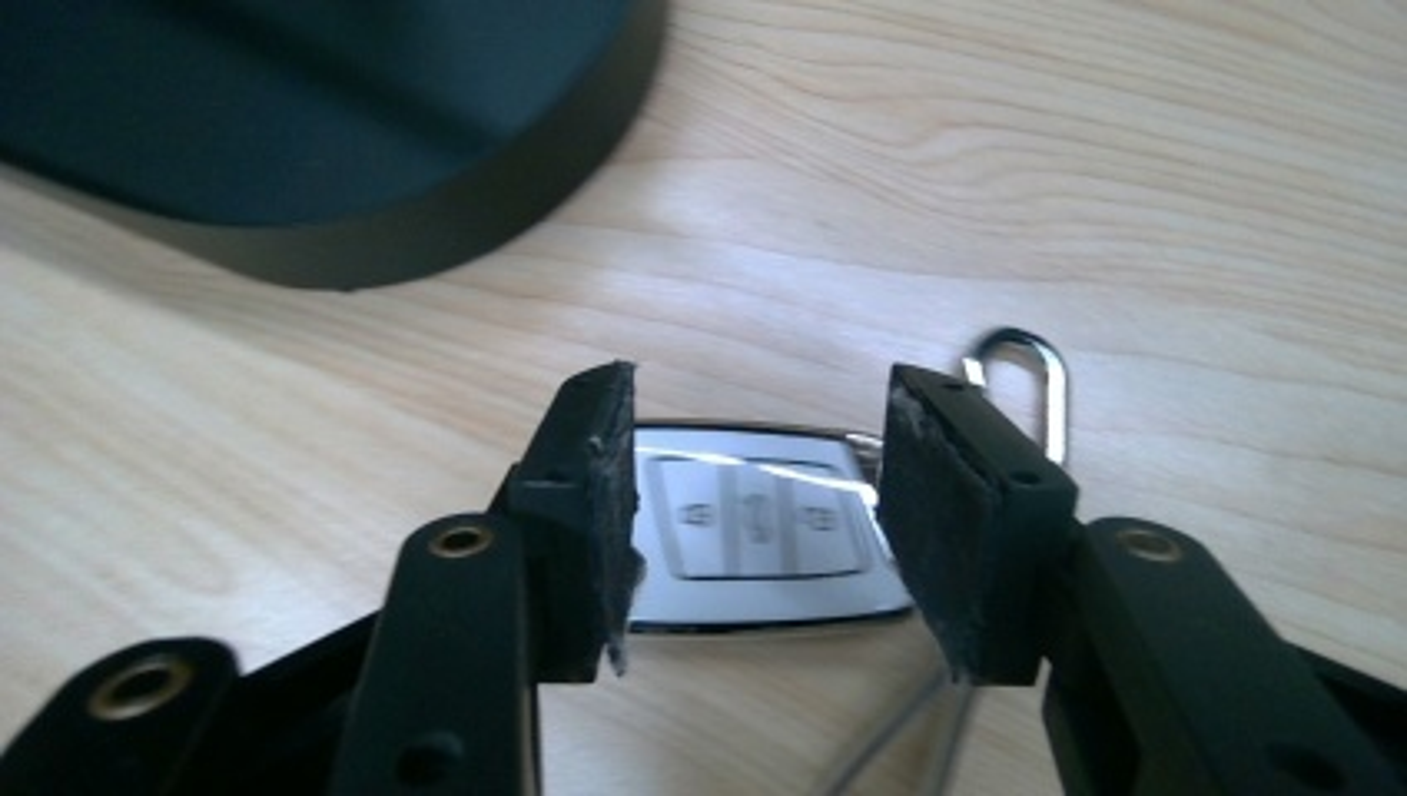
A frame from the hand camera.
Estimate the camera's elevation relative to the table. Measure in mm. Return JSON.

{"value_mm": 149}

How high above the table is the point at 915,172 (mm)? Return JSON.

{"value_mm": 0}

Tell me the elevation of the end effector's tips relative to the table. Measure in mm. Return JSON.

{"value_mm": 38}

